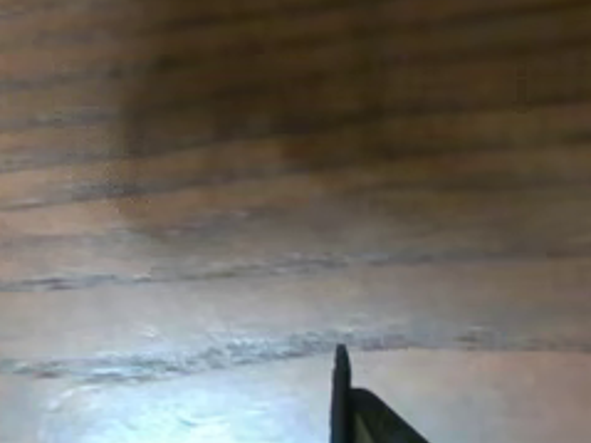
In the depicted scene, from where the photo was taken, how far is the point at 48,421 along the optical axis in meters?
0.142

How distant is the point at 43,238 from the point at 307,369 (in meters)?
0.051

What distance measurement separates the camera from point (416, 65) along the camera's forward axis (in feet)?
0.431

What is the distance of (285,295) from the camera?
0.138 m

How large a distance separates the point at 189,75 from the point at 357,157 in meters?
0.030

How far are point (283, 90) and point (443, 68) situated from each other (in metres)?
0.025

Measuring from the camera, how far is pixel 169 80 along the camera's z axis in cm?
13.1

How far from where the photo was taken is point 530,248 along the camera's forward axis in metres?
0.138

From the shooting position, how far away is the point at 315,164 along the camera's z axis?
134mm

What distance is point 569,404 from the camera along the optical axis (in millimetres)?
142

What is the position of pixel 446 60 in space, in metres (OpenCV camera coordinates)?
(0.023, -0.025, 0.131)

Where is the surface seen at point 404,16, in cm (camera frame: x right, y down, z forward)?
(1.7, -3.2, 13.0)

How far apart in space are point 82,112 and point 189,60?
20 millimetres

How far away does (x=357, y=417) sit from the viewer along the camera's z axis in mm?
91

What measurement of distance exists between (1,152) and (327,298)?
0.200 ft

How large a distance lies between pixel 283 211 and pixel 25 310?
1.92 inches

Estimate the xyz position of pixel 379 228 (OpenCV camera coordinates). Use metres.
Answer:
(0.013, 0.001, 0.136)

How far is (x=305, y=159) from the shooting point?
0.440 ft
